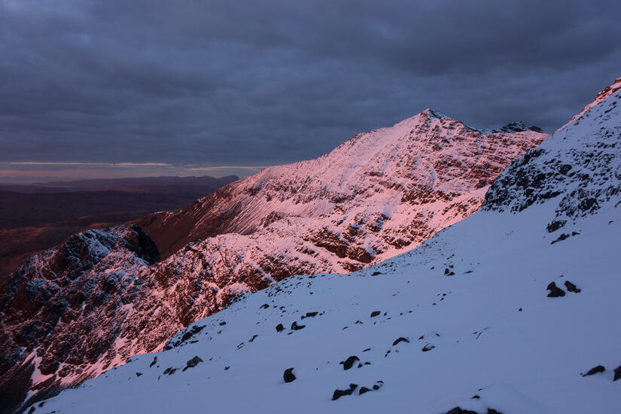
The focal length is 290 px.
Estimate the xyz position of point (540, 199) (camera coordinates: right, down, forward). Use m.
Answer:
(25.50, -0.88, 31.81)

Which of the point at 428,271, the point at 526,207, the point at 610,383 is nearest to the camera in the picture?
the point at 610,383

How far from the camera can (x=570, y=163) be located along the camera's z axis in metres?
32.3

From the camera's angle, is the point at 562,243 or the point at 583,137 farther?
the point at 583,137

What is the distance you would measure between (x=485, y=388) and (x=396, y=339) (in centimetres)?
568

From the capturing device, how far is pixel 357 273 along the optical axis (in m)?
30.6

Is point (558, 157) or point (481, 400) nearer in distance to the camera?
point (481, 400)

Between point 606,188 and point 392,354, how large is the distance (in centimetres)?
2412

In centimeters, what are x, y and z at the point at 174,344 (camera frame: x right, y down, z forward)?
(-1328, 1339, 2791)

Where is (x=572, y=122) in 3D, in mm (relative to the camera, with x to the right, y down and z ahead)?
(39302, -12705, 42969)

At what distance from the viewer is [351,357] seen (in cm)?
983

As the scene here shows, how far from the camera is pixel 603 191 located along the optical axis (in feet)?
70.7

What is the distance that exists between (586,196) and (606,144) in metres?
11.9

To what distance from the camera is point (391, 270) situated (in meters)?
28.5

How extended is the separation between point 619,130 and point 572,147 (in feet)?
15.0

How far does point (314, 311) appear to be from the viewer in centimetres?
1997

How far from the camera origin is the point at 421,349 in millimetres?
9102

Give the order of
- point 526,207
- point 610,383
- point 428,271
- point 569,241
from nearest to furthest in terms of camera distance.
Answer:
point 610,383, point 569,241, point 428,271, point 526,207

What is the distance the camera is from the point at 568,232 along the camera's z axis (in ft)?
62.7

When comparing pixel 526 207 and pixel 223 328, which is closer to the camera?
pixel 223 328

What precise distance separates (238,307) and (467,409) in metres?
27.5

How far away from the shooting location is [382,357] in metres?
9.59

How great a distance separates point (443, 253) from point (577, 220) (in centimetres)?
1098
